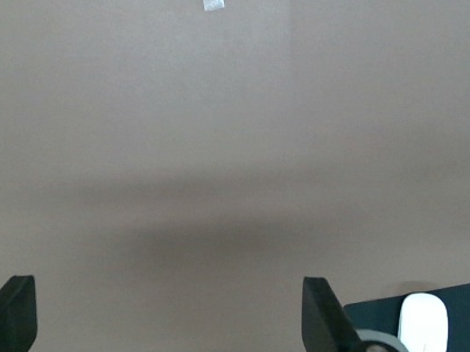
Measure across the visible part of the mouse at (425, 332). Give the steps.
True span ≈ 6.0 cm
Endpoints: (398, 331), (447, 334)
Span in the image = √((447 − 398)² + (334 − 331)²) = 49 px
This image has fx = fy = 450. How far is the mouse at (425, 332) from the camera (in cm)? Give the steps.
Distance from the camera = focal length × true span ÷ span in the image = 450 × 6.0 ÷ 49 = 55.1 cm
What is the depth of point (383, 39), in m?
0.540
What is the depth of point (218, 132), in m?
0.554
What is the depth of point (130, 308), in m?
0.576
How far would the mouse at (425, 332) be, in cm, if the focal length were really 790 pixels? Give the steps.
Distance from the camera = focal length × true span ÷ span in the image = 790 × 6.0 ÷ 49 = 96.7 cm
